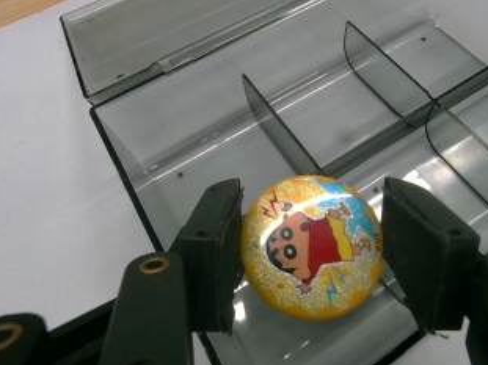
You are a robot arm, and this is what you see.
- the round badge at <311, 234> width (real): 36 mm
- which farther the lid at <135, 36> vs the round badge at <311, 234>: the lid
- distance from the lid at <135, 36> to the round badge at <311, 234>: 178 mm
